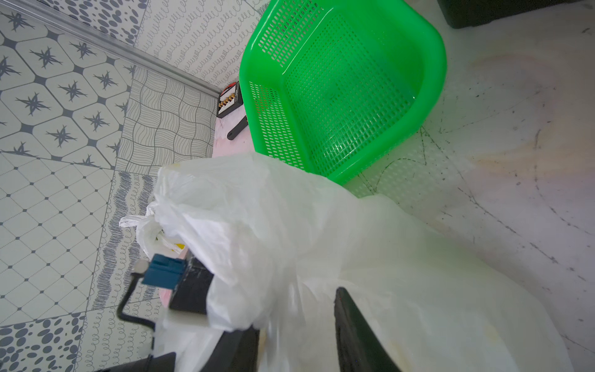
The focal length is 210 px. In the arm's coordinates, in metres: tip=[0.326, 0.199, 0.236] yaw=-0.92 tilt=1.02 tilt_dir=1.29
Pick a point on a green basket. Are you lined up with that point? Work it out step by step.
Green basket: pixel (344, 67)
Going straight down, the gripper lands at: (426, 269)
Error right in the image: about -0.076 m
Error up in the image: about 0.309 m
Image right, in the arm's axes = (cos(yaw), sin(yaw)) = (cos(-0.92), sin(-0.92)) = (0.606, -0.796)
Image up, in the arm's axes = (-sin(yaw), cos(yaw)) = (0.796, 0.606)
Move = error right * image right + error up * image up = -0.076 * (0.606, -0.796) + 0.309 * (0.796, 0.606) = (0.200, 0.248) m
Target = tip + move = (0.326, 0.199) + (0.200, 0.248) = (0.526, 0.447) m
Distance to move = sqrt(0.200^2 + 0.248^2) = 0.319 m
Lined up (within 0.02 m)? 0.319 >= 0.02, so no
